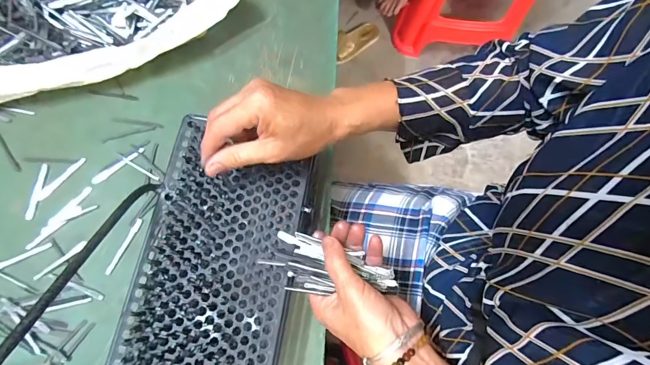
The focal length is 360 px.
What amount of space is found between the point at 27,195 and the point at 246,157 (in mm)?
317

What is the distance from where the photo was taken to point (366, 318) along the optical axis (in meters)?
0.284

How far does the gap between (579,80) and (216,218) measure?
330 mm

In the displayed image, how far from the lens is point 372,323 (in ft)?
0.925

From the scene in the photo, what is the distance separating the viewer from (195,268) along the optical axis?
34.0 cm

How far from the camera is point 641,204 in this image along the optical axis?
0.651 feet

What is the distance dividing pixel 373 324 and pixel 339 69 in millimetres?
1057

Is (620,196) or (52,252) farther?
(52,252)

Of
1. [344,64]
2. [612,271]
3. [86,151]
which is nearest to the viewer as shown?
[612,271]

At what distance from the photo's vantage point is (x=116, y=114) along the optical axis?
0.467 meters

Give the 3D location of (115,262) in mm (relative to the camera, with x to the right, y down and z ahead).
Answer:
(-235, 90, 406)

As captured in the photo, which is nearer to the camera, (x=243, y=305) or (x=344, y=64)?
(x=243, y=305)

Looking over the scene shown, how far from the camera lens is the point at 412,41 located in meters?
1.212

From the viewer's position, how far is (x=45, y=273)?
401 mm

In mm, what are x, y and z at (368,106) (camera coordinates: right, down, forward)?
(38, -67, 316)

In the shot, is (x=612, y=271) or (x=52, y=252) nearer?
(x=612, y=271)

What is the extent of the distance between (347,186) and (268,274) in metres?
0.229

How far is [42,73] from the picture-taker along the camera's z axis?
438 mm

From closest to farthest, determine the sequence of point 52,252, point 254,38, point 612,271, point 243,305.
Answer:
1. point 612,271
2. point 243,305
3. point 52,252
4. point 254,38

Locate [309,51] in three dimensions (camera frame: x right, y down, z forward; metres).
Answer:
(-0.022, -0.186, 0.515)

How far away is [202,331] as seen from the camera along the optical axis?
0.323 meters

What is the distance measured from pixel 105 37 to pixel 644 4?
1.791 ft
